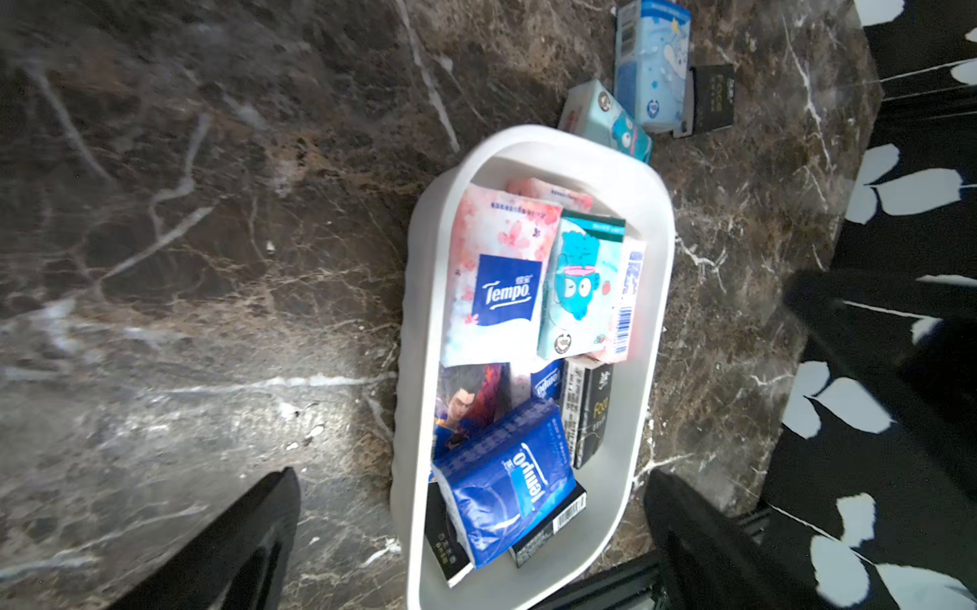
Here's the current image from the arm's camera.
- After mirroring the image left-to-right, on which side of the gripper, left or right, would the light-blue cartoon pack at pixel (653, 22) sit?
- Left
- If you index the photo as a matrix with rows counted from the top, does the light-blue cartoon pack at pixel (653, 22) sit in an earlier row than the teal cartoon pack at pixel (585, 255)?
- Yes
